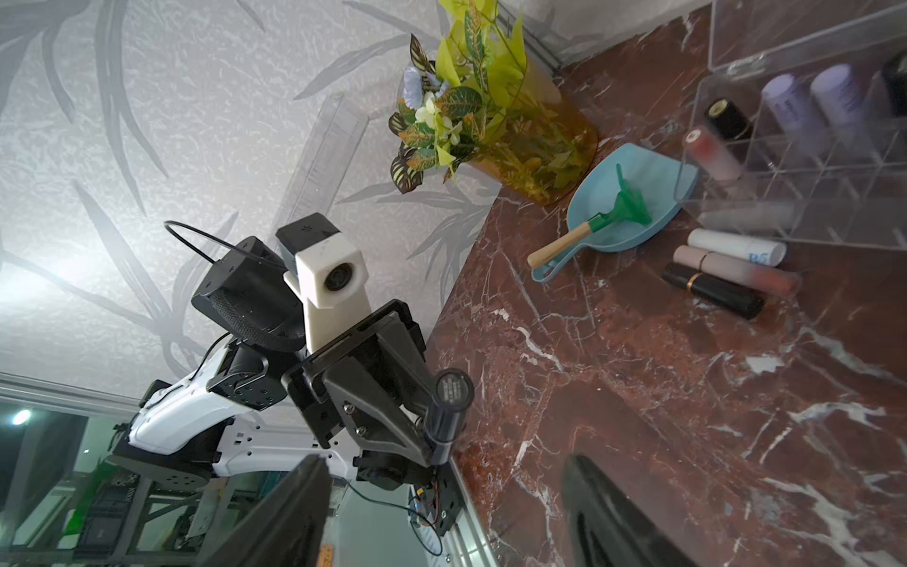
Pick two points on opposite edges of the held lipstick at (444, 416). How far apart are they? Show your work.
True span: about 1.8 cm
Endpoints: (425, 412), (463, 420)
Apparent span = sqrt((463 - 425)^2 + (420 - 412)^2) = 39 px
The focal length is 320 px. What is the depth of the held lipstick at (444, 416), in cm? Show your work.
Depth = focal length * true span / apparent span = 320 * 1.8 / 39 = 14.8 cm
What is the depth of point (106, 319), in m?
0.632
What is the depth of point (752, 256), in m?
0.267
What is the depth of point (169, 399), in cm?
35.2
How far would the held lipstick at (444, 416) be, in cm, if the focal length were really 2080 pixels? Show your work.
Depth = focal length * true span / apparent span = 2080 * 1.8 / 39 = 96.0 cm
